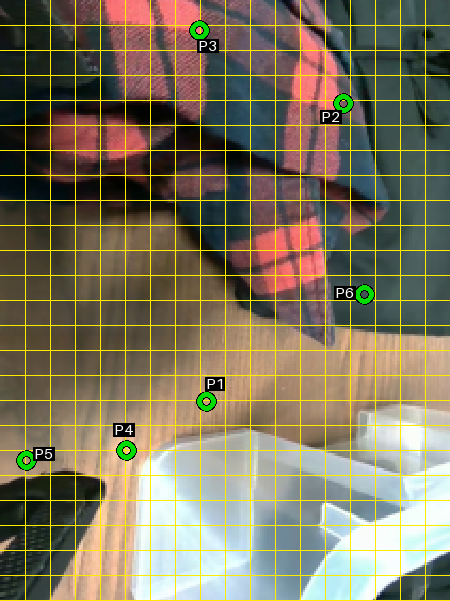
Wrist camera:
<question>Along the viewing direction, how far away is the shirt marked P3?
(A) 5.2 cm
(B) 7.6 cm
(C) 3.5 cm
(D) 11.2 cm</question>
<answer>(D)</answer>
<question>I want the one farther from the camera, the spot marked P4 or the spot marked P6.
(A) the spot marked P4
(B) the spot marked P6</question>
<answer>(B)</answer>
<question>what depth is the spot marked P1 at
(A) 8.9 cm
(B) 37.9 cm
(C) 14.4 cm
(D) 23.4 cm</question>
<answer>(D)</answer>
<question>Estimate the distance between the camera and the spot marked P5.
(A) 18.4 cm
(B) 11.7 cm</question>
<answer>(A)</answer>
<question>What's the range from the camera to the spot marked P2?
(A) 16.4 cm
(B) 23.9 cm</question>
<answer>(A)</answer>
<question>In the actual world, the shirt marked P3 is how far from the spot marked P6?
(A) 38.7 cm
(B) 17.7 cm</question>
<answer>(B)</answer>
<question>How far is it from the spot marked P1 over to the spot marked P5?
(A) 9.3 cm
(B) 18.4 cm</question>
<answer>(A)</answer>
